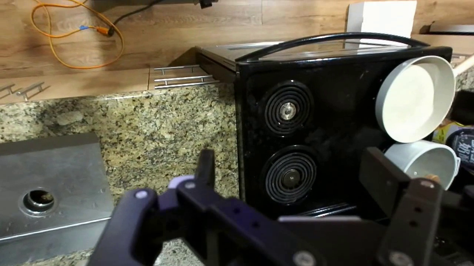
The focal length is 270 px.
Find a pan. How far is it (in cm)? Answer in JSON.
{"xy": [411, 99], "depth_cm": 94.3}
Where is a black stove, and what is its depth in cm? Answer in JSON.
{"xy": [333, 99], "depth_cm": 87.5}
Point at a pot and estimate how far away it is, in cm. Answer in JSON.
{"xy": [426, 159], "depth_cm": 96.3}
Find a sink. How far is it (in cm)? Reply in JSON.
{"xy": [56, 166], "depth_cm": 90.8}
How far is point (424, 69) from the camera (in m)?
0.912
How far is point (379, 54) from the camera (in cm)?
86.7
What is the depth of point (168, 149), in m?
0.843
